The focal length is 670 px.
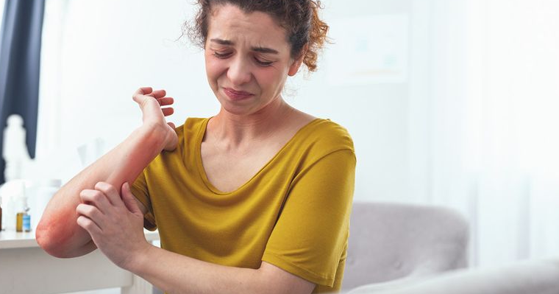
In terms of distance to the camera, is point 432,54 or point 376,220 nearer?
point 376,220

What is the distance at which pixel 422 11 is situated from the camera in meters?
3.00

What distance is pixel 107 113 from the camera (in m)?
3.52

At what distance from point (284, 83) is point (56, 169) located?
7.57 feet

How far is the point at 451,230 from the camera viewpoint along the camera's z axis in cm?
200

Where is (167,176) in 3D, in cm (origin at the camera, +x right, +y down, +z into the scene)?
(-22, 6, 131)

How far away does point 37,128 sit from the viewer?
3402 mm

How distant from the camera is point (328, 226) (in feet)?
3.67

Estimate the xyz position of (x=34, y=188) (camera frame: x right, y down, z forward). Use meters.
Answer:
(-0.76, 0.13, 2.10)

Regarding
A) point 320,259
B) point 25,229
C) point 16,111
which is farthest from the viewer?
point 16,111

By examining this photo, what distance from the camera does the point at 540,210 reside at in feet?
9.04

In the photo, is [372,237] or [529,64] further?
[529,64]

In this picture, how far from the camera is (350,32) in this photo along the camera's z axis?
10.4 ft

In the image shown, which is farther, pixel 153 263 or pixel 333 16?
pixel 333 16

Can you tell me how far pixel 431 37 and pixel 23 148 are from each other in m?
1.83

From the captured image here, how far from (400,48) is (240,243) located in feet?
6.73

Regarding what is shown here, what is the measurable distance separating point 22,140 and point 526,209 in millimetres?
2152

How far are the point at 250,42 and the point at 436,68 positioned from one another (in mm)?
1973

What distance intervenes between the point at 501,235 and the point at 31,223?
6.20ft

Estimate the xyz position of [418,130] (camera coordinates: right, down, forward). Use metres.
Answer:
(0.63, -0.07, 3.02)

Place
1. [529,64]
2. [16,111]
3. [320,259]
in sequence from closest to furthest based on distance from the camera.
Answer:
1. [320,259]
2. [529,64]
3. [16,111]

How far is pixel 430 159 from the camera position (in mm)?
2993

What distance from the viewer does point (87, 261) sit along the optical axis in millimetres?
1803
